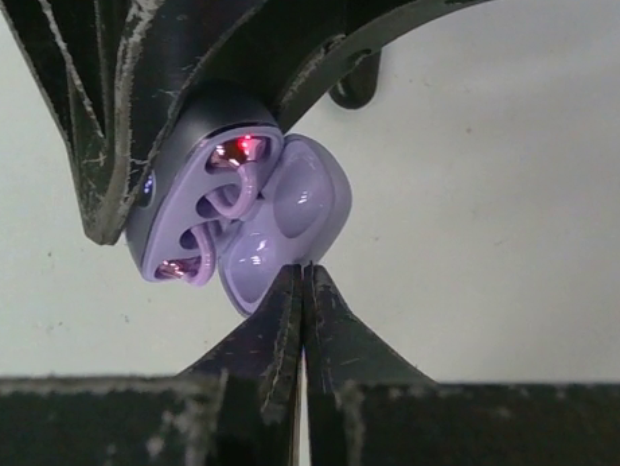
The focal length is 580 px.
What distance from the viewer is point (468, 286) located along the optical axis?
1.660ft

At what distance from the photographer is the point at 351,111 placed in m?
0.439

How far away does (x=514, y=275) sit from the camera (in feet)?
1.736

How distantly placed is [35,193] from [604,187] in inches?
20.26

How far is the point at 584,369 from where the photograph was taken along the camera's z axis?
1.912ft

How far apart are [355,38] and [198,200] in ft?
0.175

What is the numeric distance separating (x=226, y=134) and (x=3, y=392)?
103 millimetres

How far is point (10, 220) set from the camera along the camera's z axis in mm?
343

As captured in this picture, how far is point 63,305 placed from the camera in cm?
36.2

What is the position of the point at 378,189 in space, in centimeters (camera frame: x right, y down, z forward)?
(5.4, -3.5, 45.6)

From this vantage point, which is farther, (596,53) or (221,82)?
(596,53)

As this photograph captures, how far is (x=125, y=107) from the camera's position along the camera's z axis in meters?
0.117

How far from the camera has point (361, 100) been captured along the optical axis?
1.384ft

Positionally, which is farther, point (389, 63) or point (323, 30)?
point (389, 63)

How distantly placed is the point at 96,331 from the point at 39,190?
96 mm

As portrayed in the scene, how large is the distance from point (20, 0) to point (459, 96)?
406 millimetres

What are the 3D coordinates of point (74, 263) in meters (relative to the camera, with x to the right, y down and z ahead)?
(-0.148, 0.019, 0.362)

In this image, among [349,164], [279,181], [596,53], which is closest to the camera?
[279,181]

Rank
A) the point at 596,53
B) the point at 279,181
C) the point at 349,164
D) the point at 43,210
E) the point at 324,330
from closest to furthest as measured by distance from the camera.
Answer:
the point at 324,330, the point at 279,181, the point at 43,210, the point at 349,164, the point at 596,53

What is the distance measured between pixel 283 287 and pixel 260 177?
1.36 inches

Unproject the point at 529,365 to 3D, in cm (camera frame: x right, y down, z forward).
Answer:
(20.5, 12.3, 54.7)

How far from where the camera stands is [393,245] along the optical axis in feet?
1.532

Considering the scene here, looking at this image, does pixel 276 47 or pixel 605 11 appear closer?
pixel 276 47
